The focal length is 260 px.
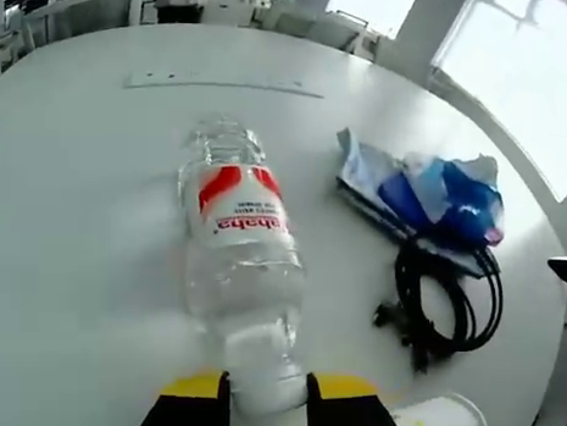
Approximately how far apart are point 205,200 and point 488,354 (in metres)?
0.278

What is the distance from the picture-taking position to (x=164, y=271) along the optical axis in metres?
0.154

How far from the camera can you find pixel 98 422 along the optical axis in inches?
3.22

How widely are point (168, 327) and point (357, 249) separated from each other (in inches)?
5.91

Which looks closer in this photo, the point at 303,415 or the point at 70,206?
the point at 303,415

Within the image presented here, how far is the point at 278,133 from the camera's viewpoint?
27.4 cm

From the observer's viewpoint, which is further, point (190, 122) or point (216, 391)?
point (190, 122)

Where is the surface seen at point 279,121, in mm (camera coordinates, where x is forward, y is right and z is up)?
(291, -4, 107)

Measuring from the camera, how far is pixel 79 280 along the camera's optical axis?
13.3 centimetres

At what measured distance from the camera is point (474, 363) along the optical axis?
15.6 centimetres

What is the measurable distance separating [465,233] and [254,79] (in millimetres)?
346

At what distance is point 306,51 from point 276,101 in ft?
1.099

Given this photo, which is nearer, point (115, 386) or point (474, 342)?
point (115, 386)

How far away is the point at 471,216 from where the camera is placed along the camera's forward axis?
0.208 m

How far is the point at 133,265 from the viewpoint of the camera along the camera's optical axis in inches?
5.94

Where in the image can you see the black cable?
(445, 296)

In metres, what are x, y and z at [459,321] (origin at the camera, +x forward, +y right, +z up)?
(0.173, 0.155, -0.088)

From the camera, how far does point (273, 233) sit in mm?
119
